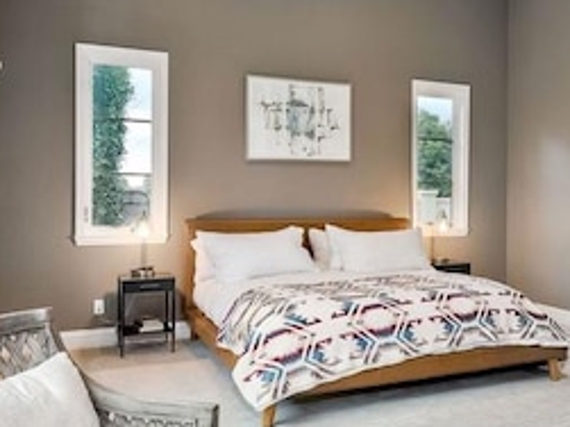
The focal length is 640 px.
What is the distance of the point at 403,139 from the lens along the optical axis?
19.7ft

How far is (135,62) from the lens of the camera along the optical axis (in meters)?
5.36

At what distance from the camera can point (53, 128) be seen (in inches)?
207

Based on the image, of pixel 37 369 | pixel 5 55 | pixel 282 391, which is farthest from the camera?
pixel 5 55

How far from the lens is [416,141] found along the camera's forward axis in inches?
238

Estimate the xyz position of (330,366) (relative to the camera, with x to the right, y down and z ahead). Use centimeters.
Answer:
(27, 83, 345)

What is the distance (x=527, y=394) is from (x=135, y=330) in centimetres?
304

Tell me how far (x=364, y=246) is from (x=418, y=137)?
1.50 meters

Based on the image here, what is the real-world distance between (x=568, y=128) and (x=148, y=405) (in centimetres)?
479

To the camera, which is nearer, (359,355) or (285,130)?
(359,355)

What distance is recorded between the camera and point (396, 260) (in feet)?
16.9

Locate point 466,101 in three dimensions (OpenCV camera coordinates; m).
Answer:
(1.85, -1.14, 6.19)

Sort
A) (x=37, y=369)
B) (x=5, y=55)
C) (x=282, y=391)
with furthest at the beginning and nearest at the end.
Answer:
(x=5, y=55) → (x=282, y=391) → (x=37, y=369)

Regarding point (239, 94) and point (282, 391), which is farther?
point (239, 94)

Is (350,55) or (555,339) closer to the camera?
(555,339)

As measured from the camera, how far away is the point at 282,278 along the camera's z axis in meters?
4.81

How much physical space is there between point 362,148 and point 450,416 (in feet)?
10.1

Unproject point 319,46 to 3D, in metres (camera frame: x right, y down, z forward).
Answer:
(0.35, -1.50, 5.78)

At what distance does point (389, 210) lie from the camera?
598 cm

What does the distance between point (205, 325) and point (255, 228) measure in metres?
1.04

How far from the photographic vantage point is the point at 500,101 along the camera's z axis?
20.8 ft

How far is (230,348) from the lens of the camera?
13.4 ft

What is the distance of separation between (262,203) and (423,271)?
5.05 ft
